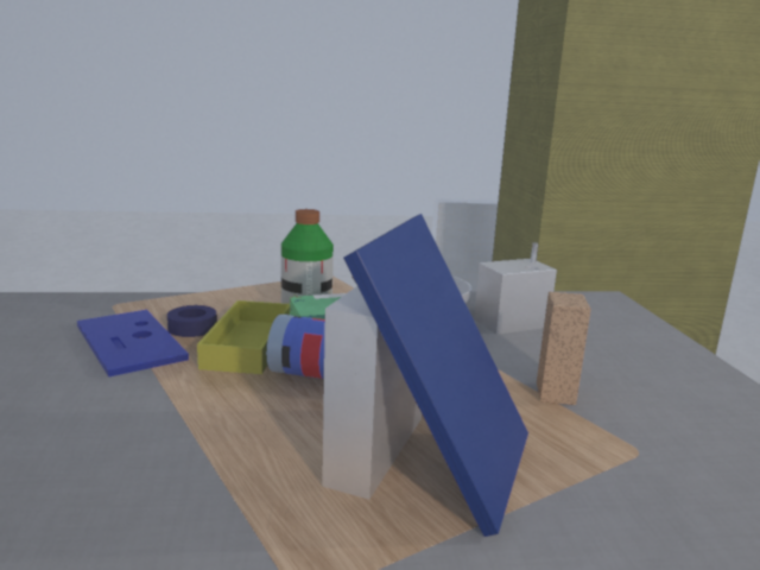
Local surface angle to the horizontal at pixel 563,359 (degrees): 90°
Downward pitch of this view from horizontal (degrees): 18°
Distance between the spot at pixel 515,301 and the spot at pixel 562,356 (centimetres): 18.1cm
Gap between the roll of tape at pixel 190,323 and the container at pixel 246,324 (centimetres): 1.7cm
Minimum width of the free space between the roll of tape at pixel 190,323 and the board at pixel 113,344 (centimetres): 0.5cm
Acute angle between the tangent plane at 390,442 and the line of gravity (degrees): 0°
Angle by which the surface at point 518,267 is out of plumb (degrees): 88°
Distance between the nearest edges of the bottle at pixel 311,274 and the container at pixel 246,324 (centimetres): 0.6cm
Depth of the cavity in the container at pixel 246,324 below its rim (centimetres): 2.5cm
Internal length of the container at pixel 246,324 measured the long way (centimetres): 13.1cm
